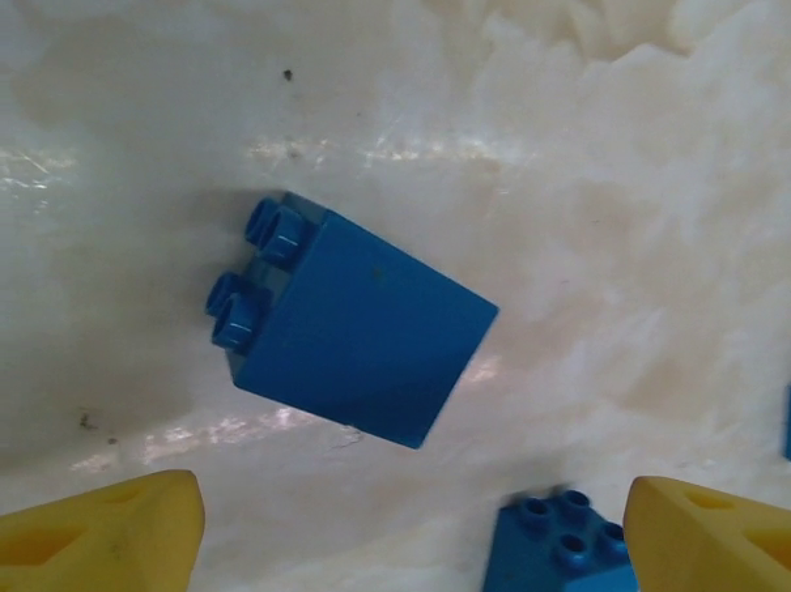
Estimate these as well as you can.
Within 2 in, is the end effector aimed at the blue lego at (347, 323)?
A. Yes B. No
A. Yes
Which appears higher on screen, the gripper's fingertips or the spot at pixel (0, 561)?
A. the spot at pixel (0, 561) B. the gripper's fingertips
B. the gripper's fingertips
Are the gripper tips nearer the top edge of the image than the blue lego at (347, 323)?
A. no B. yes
A. no
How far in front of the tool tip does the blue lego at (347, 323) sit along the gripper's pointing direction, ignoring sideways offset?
0.006 m
